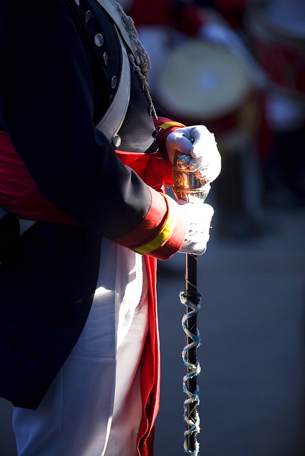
Operator: How far away does the white glove seen at column 197, row 150 sit from the point where this was shot?
Robot: Close to 1.49 meters.
Operator: the ornate mace head seen at column 187, row 181 further than 0.8 meters from cam
True or false?
Robot: true
Operator: I'd like the distance from the camera to the red cuff seen at column 158, row 229.
Robot: Roughly 1.38 meters from the viewpoint.
Operator: Find the depth of point column 29, row 88.
Robot: 1.30 meters or so.
Operator: How far does the camera sit from point column 79, row 350?
Robot: Roughly 1.44 meters from the viewpoint.
